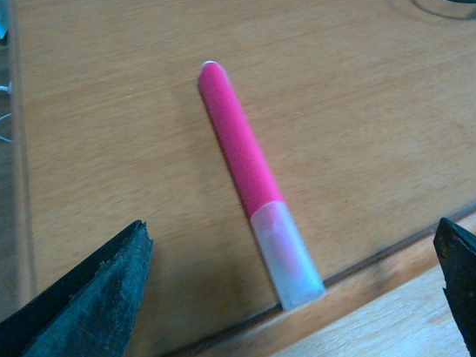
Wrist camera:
Query: how much left or right till im lined up with the marker @ <294, 301>
Answer in mm. A rough figure will do. Answer in JSON. Count right as positive.
Result: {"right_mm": 4}
Query: Along the gripper frame's vertical axis, how far is the marker @ <294, 301> from where the gripper points? Answer in mm. A rough figure will do. Answer in JSON. Positive means up.
Result: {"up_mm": -26}
Query: Give the depth of the marker @ <294, 301> relative to the camera. Answer in mm. A rough figure will do. Answer in JSON.
Result: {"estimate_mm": 114}
